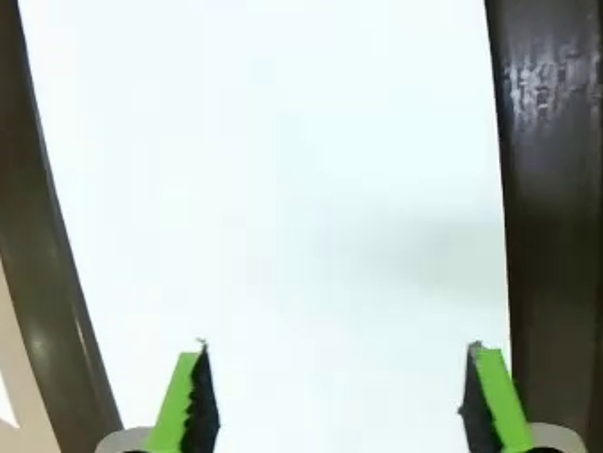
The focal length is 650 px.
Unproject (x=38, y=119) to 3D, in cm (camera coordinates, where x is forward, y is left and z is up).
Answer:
(28.7, 12.6, 5.0)

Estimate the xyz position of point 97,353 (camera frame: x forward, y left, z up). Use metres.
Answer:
(0.324, 0.107, -0.067)

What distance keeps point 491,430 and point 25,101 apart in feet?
0.850

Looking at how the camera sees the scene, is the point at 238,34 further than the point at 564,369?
Yes

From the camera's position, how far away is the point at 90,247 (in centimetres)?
29.7

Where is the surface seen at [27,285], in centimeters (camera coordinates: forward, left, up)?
(31.0, 14.1, -3.2)

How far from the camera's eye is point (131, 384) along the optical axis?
0.317m

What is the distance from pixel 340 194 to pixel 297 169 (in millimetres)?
18

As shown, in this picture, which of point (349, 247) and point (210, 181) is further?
point (210, 181)

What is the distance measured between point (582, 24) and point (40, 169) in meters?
0.250

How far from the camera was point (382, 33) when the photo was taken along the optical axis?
0.191 meters

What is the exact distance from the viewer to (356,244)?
0.727ft

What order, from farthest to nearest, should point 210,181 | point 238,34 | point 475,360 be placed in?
point 210,181 > point 238,34 > point 475,360

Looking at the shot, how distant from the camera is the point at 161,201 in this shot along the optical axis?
262mm

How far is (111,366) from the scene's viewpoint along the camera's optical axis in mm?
321

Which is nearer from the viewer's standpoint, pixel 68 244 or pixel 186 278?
pixel 186 278

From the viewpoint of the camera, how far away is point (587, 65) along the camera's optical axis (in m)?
0.164

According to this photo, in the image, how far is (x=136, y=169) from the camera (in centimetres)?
26.3

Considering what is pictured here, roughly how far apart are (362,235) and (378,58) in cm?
6.1

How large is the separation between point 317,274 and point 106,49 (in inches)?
4.95

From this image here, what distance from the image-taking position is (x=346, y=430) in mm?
253

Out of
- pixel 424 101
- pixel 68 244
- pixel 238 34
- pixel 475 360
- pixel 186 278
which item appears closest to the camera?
pixel 475 360

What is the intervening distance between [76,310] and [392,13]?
0.741 ft
